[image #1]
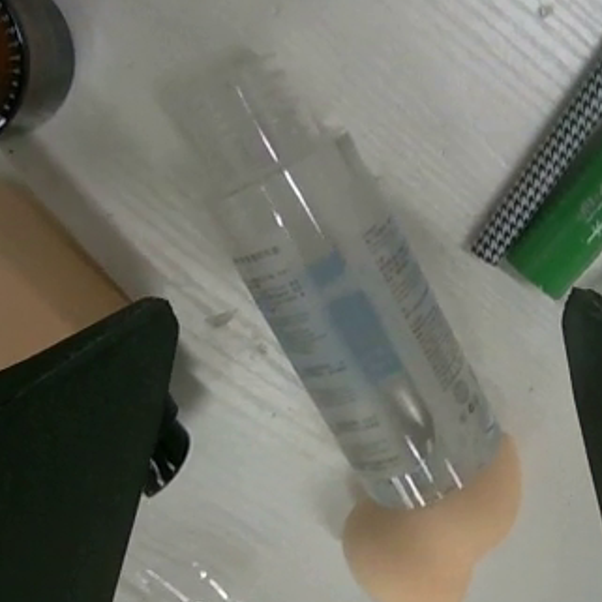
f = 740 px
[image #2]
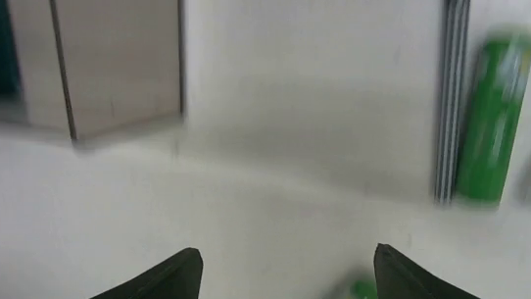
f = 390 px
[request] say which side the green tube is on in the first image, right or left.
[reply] right
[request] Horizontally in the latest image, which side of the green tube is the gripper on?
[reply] left
